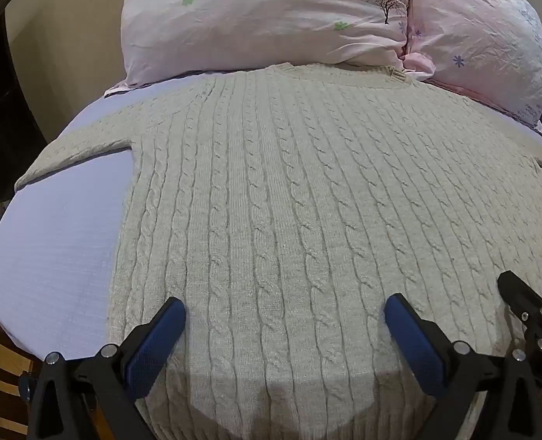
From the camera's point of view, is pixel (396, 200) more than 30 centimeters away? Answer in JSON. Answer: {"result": false}
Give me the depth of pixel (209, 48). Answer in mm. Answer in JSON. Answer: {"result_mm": 291}
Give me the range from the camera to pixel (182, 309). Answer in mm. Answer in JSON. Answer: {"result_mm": 104}
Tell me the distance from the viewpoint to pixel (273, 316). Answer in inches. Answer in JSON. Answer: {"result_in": 4.2}
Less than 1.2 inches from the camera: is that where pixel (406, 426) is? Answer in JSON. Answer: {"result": false}
